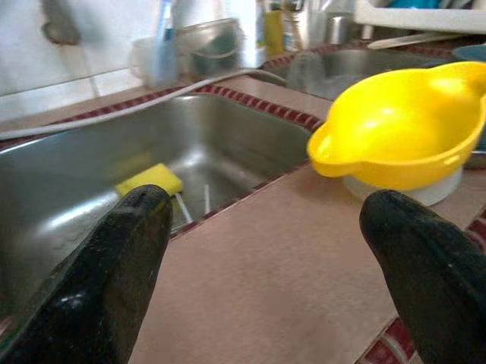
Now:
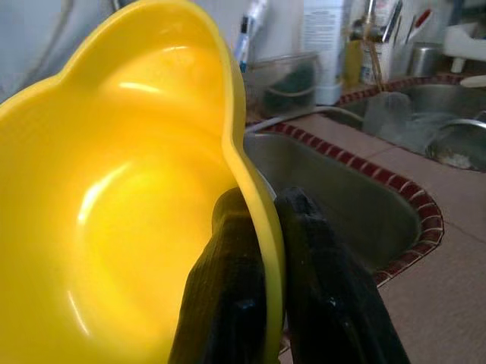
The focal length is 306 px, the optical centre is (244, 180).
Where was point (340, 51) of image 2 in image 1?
[258, 17]
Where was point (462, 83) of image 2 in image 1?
[369, 47]
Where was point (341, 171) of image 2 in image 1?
[261, 118]
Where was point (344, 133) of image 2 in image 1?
[264, 88]
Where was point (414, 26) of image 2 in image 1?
out of view
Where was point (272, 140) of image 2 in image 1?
[202, 101]
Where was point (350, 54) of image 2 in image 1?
[271, 23]
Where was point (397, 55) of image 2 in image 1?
[314, 24]
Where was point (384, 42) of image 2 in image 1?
[299, 10]
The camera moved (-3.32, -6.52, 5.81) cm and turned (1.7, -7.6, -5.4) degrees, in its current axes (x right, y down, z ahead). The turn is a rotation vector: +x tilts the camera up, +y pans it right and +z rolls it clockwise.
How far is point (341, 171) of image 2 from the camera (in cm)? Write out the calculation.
In image 1: (261, 118)
Lens distortion: small
With the camera's turn undone = (261, 118) rotated by (-1.7, 7.6, 5.4) degrees = (307, 130)
Parallax in y = 130 - 171 = -41 px
Pixels from centre = 130 - 180 = -50 px
Depth = (focal length × move down - pixels from centre × move ahead) / parallax = (306 × (-6.52) - (-50) × 5.81) / (-41) = (-1995.12 - (-290.5)) / (-41) = -1704.62 / (-41) = 41.6 cm
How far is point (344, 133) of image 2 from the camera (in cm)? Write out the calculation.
In image 1: (264, 88)
Lens distortion: small
With the camera's turn undone = (264, 88) rotated by (-1.7, 7.6, 5.4) degrees = (313, 100)
Parallax in y = 100 - 133 = -33 px
Pixels from centre = 100 - 180 = -80 px
Depth = (focal length × move down - pixels from centre × move ahead) / parallax = (306 × (-6.52) - (-80) × 5.81) / (-33) = (-1995.12 - (-464.8)) / (-33) = -1530.32 / (-33) = 46.4 cm
